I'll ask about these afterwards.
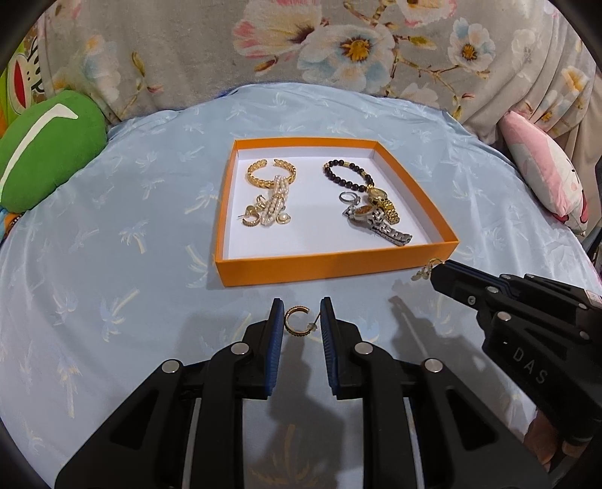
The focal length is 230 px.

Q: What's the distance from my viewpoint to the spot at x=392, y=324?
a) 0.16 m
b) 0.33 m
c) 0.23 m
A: a
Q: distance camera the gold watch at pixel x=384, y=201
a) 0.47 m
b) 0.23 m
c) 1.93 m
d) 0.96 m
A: b
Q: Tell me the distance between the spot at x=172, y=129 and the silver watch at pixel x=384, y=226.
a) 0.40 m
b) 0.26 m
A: a
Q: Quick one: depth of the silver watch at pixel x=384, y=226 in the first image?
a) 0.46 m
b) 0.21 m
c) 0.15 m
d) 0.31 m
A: b
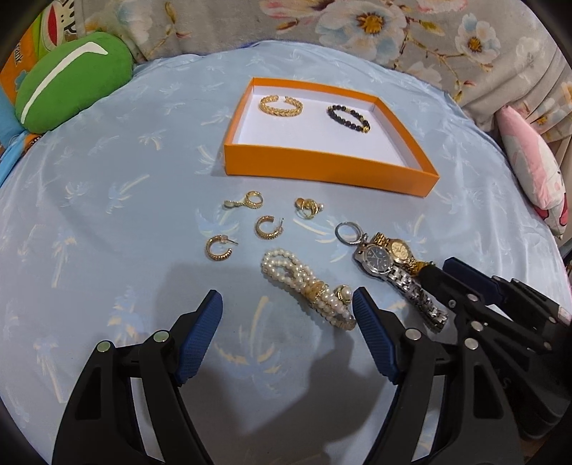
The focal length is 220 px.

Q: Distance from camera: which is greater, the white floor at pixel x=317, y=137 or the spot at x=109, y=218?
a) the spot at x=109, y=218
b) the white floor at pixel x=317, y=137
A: b
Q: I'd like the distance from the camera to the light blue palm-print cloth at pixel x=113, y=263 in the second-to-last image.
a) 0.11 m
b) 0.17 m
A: b
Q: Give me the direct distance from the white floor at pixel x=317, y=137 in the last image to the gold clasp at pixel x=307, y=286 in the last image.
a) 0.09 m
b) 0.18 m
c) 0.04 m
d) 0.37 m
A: b
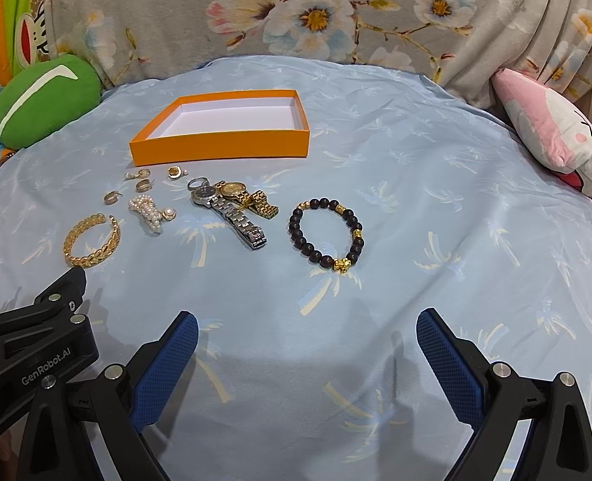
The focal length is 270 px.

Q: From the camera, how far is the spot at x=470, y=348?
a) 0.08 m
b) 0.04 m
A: a
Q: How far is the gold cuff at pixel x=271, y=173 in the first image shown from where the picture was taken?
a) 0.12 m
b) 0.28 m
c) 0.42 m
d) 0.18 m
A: b
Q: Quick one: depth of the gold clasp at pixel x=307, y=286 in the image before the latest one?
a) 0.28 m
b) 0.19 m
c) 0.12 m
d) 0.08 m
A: c
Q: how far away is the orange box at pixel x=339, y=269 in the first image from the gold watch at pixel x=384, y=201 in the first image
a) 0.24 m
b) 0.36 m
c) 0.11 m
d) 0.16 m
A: c
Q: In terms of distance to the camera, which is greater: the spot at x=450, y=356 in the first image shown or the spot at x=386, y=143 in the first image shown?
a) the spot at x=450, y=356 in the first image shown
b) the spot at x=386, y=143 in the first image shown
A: b
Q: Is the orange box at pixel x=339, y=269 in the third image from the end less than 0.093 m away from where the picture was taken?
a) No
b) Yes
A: a
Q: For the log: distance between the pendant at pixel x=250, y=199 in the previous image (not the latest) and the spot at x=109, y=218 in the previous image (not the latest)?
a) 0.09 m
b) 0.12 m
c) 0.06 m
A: b
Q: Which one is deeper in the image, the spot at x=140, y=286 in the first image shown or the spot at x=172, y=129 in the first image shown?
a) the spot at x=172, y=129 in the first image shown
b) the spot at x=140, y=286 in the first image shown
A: a
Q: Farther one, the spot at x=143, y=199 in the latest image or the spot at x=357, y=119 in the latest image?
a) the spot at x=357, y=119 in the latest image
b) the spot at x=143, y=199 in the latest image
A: a
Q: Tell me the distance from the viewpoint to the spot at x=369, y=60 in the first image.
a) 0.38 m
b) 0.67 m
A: a
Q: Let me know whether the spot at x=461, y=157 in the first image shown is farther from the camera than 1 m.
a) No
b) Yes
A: a
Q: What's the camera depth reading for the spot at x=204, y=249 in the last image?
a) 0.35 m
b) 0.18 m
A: b
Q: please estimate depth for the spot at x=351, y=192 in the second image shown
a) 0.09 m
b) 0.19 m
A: b
